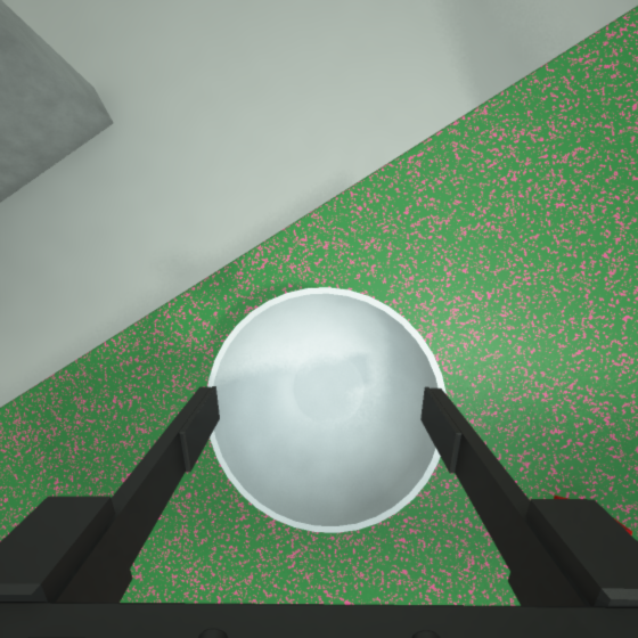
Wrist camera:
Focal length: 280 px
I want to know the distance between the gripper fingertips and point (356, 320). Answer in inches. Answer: ~2.4 in
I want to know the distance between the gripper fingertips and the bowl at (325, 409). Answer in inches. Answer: ~2.4 in
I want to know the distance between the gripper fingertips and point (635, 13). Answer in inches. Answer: ~12.2 in
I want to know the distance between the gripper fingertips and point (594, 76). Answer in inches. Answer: ~10.5 in
